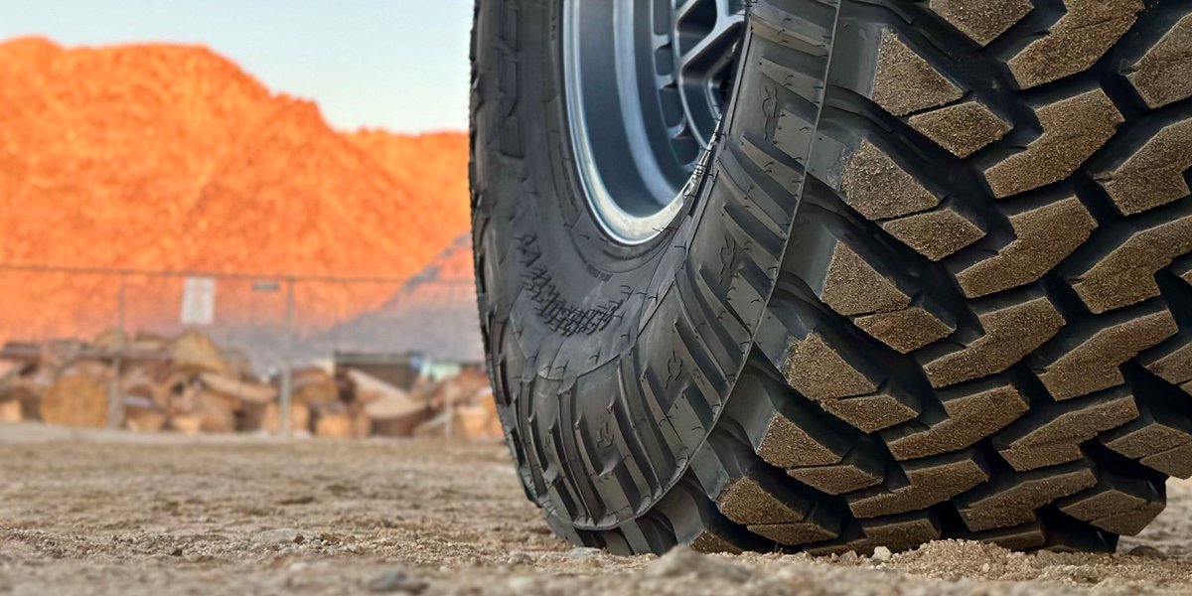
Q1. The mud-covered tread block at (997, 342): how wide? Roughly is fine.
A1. It's about 3 cm across.

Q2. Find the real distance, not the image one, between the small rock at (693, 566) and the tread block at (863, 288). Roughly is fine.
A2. Just about 16 cm.

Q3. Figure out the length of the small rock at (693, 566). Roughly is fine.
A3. My estimate is 4 cm.

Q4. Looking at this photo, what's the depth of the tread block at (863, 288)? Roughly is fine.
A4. It's about 81 cm away.

